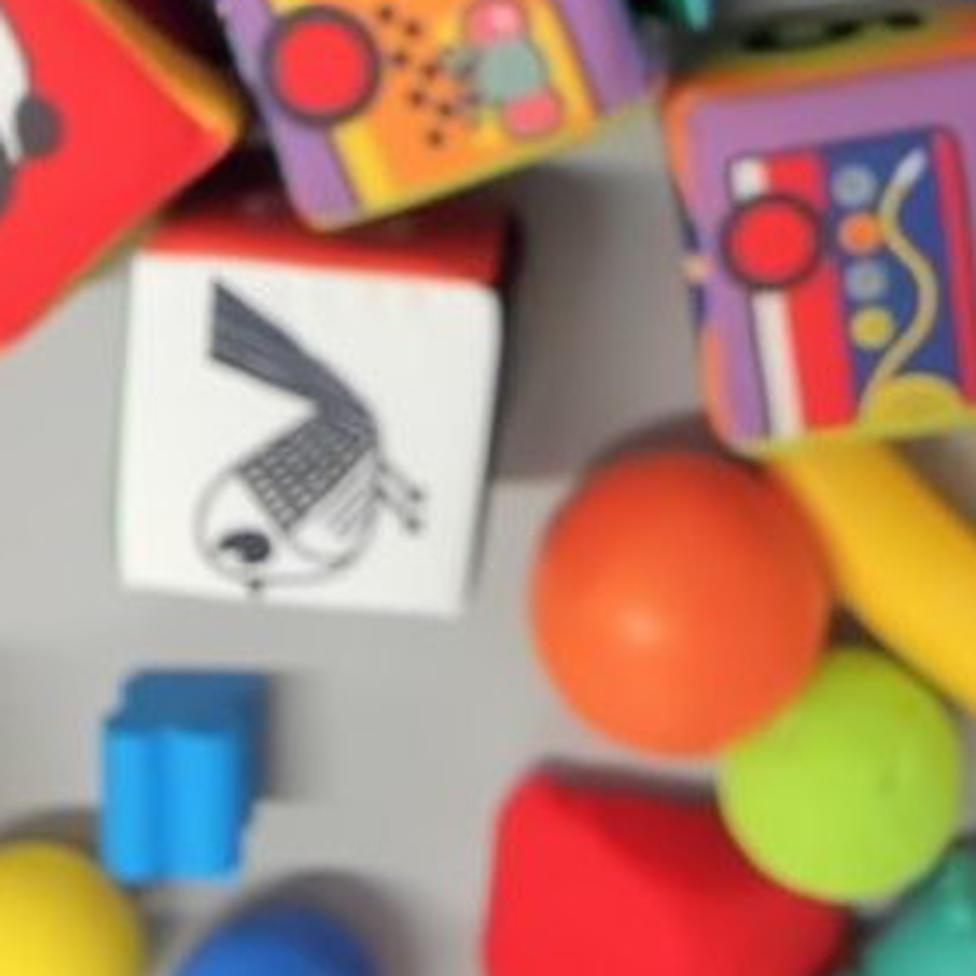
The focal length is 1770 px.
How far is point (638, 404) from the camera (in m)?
0.46
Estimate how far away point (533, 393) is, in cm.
46.1
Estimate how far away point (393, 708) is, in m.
0.48
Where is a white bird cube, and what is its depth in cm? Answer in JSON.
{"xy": [309, 425], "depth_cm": 38.1}
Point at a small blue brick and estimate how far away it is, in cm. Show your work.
Pixel: (180, 764)
Opposite edges: (175, 879), (187, 669)
Span in the image = √((187 - 175)² + (879 - 669)²) = 210 px
Actual span ≈ 5.2 cm
Distance from the camera = focal length · actual span / span in the image = 1770 · 5.2 / 210 = 43.8 cm
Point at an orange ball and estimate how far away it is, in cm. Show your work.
Pixel: (676, 603)
Opposite edges: (536, 554), (819, 648)
Span in the image = √((819 - 536)² + (648 - 554)²) = 298 px
Actual span ≈ 7.1 cm
Distance from the camera = focal length · actual span / span in the image = 1770 · 7.1 / 298 = 42.2 cm
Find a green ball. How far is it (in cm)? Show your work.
Pixel: (841, 778)
Opposite edges: (765, 869), (939, 701)
Span in the image = √((939 - 765)² + (869 - 701)²) = 242 px
Actual span ≈ 6.0 cm
Distance from the camera = focal length · actual span / span in the image = 1770 · 6.0 / 242 = 43.9 cm
